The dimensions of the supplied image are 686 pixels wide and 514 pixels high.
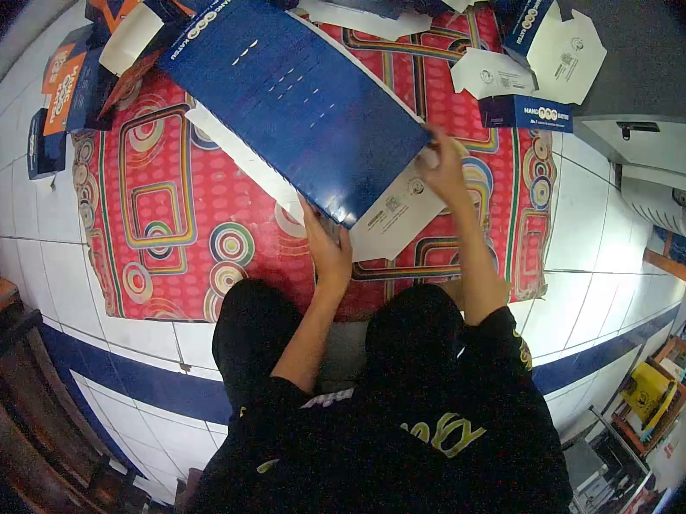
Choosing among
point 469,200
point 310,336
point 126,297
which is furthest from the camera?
point 126,297

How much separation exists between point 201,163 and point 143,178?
0.140 meters

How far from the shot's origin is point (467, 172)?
1.446ft

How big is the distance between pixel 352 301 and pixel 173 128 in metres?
0.482

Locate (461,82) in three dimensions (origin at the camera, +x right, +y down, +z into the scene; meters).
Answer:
(0.225, -0.334, 0.386)

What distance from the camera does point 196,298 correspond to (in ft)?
1.550

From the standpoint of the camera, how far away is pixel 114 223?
41.4 centimetres

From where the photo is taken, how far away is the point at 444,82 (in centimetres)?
39.2

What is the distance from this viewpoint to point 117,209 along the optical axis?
1.329 feet

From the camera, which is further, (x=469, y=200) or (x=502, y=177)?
(x=502, y=177)

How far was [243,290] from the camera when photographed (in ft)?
1.458

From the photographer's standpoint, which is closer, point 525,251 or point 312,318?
point 312,318

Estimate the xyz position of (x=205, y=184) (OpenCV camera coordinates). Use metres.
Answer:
(-0.249, -0.130, 0.419)

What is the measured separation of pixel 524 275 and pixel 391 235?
344 mm

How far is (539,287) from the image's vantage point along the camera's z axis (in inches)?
20.13

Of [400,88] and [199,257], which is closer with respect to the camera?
[400,88]

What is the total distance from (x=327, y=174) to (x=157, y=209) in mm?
358

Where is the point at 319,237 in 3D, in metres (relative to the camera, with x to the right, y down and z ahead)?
(-0.035, -0.029, 0.395)

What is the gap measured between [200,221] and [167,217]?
7.4 centimetres

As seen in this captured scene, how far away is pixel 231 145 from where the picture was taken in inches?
15.76

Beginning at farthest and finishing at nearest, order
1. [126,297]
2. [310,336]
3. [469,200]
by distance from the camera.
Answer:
[126,297], [310,336], [469,200]

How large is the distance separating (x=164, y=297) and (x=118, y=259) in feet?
0.511

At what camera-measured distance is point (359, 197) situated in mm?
334
